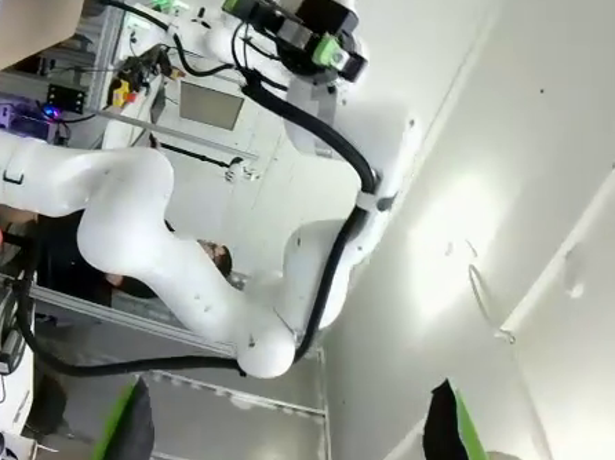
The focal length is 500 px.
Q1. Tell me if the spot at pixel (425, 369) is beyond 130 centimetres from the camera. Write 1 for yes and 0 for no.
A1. 1

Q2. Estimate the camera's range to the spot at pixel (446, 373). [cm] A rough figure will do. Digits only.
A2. 240

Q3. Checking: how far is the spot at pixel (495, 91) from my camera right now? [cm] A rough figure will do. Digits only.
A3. 282

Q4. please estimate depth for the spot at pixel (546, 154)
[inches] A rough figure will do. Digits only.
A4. 87

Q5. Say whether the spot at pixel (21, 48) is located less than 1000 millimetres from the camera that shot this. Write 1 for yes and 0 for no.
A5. 1

